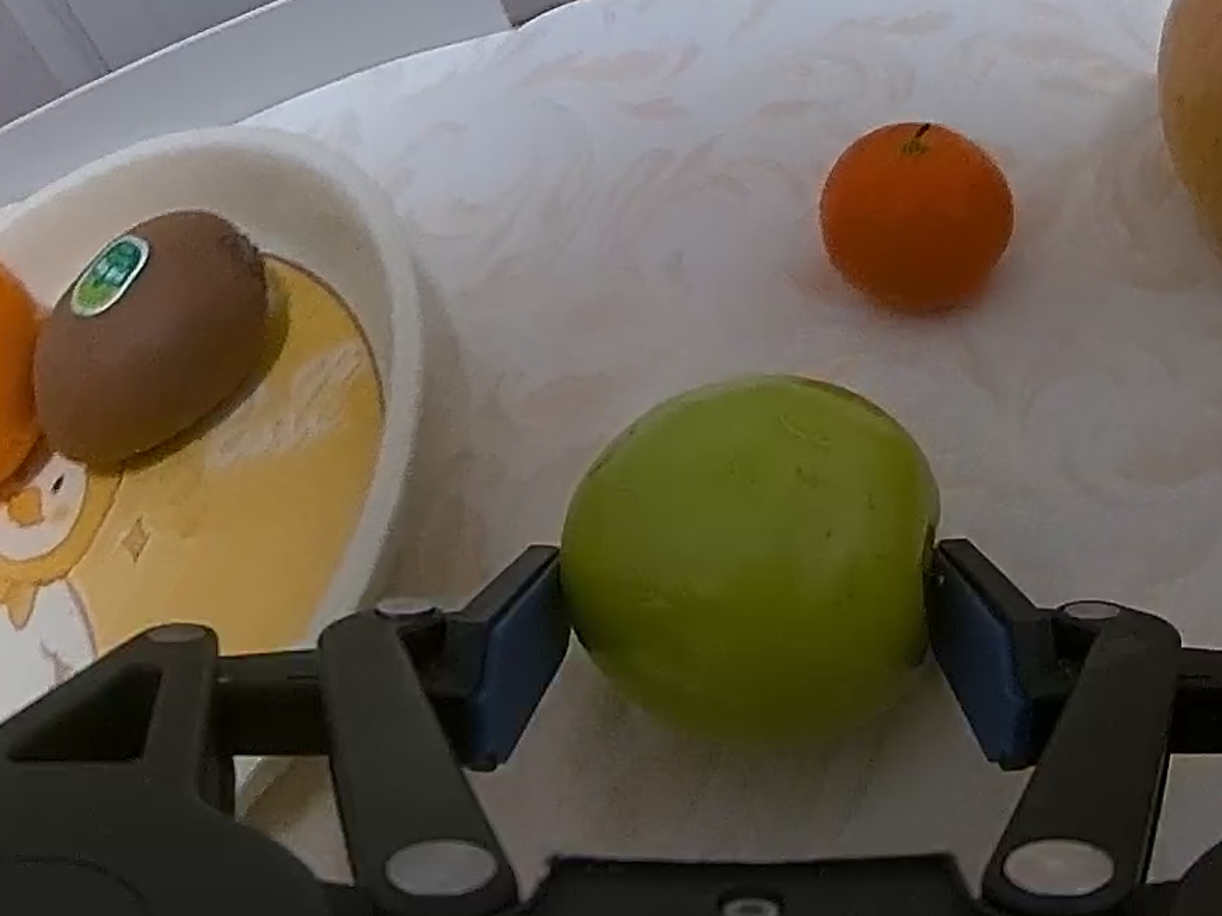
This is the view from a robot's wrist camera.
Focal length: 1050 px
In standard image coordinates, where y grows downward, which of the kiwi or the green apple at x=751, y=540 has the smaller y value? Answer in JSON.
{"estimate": "the kiwi"}
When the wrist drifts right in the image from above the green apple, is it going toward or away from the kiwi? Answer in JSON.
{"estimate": "away from"}
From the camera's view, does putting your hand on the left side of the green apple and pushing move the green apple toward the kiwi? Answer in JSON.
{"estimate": "no"}
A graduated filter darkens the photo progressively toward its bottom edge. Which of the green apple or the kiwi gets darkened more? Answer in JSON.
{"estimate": "the green apple"}
